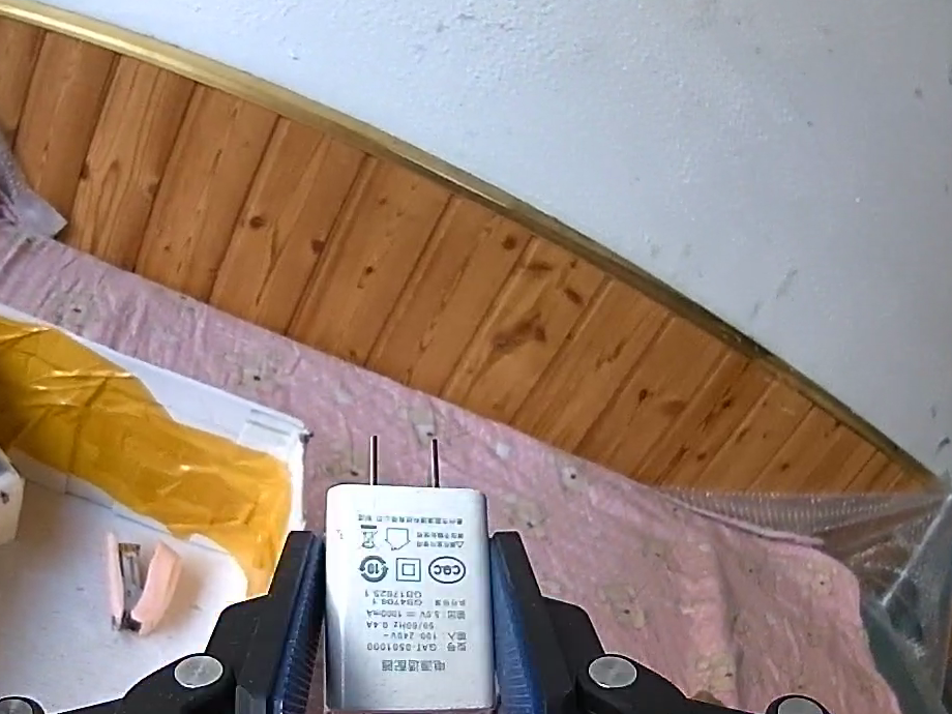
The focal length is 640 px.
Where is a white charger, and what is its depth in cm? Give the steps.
Position in the image: (409, 597)
Edges: (326, 575), (487, 572)
Apparent span = √((487 - 326)² + (575 - 572)²) = 161 px
Real span ≈ 2.8 cm
Depth = focal length × real span / apparent span = 640 × 2.8 / 161 = 11.1 cm
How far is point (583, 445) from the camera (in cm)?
74.6
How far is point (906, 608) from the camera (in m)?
0.78
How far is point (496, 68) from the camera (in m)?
0.54
